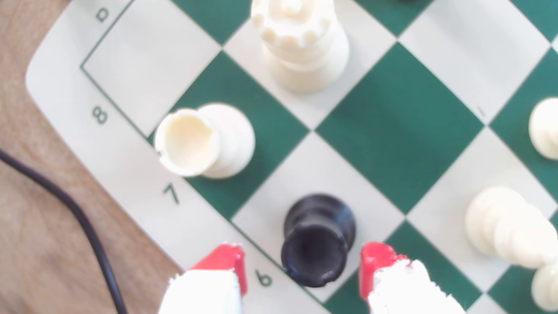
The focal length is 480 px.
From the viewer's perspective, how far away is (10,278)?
0.497ft

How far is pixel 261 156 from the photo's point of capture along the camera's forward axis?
13.5 centimetres

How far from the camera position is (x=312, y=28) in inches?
3.42

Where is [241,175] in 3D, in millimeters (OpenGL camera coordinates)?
(-11, -5, -136)

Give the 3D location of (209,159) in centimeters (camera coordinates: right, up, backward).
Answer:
(-1.6, -0.1, -10.8)

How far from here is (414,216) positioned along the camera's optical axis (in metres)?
0.132

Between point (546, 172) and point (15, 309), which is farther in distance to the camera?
point (15, 309)

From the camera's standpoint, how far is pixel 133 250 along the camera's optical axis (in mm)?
143

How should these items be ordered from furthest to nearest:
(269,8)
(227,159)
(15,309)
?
(15,309) > (227,159) > (269,8)

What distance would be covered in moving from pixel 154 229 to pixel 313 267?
0.192 feet

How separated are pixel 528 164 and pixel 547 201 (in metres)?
0.014

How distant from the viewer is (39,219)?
14.6 cm

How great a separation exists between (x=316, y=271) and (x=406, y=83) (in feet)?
0.193

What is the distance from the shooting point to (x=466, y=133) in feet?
0.418

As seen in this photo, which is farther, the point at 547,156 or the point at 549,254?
the point at 547,156

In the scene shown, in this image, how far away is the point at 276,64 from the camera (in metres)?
0.122

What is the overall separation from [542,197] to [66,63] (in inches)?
6.27

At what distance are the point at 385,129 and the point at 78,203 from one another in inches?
3.98

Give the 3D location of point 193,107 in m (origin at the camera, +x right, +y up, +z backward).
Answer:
(-0.025, 0.014, -0.135)

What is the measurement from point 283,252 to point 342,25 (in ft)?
0.214

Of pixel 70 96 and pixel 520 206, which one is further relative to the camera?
pixel 70 96

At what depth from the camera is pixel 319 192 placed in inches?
5.26

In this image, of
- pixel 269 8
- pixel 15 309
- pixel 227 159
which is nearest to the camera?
pixel 269 8
